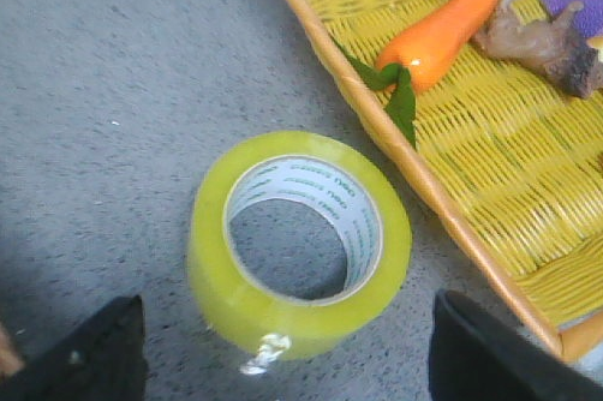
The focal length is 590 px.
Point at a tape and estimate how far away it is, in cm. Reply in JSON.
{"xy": [305, 168], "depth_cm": 32.7}
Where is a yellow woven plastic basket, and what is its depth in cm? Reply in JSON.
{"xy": [567, 243], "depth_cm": 37.6}
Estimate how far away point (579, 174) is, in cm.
40.3
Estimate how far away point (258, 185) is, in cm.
32.9
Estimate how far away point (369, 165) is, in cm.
32.1
